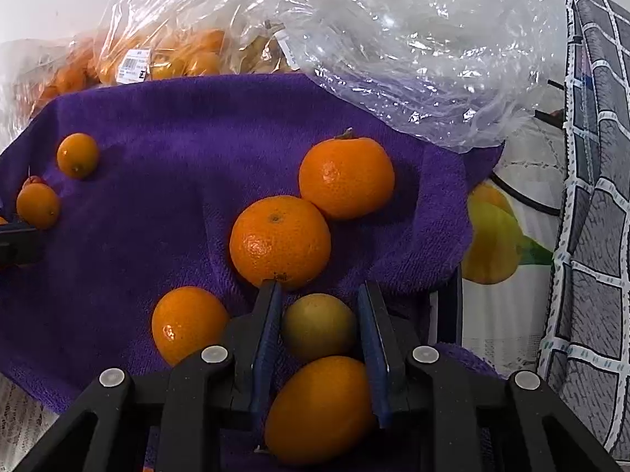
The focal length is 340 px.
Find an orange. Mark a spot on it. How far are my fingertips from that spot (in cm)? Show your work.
Where the fingertips would meet: at (322, 297), depth ≈ 12.9 cm
Orange: at (281, 240), depth ≈ 12.7 cm
Forward = object depth − fingertip depth = 12.7 − 12.9 = -0.2 cm
Right of the fingertips ≈ -1.6 cm
Down from the fingertips ≈ -2.3 cm
Total distance = √(forward² + right² + down²) = √((-0.2)² + (-1.6)² + (-2.3)²) = 2.8 cm
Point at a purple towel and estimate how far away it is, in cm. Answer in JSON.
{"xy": [189, 150], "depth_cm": 21.1}
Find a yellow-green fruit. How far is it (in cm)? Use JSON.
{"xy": [493, 255], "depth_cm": 15.2}
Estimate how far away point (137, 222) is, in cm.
17.5
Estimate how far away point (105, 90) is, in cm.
22.9
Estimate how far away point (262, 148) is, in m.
0.204
